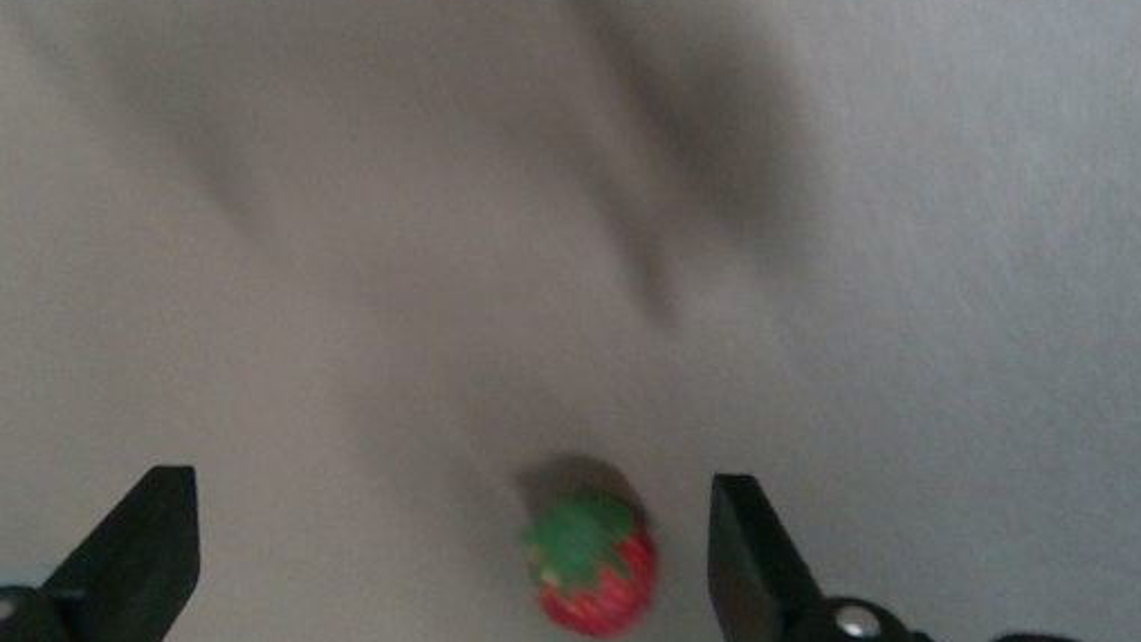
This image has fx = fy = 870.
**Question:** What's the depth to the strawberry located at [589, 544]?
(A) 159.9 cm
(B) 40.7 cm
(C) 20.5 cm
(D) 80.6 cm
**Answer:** C

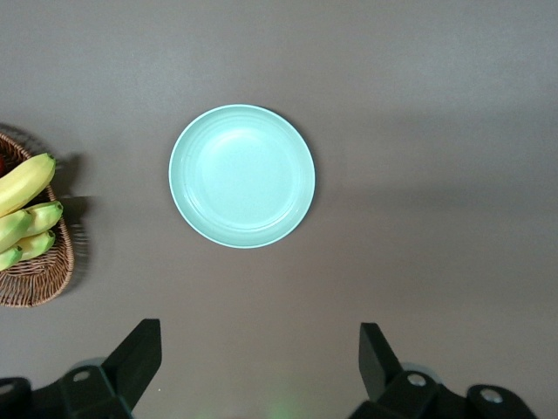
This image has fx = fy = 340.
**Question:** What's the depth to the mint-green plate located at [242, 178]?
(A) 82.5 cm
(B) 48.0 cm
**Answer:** B

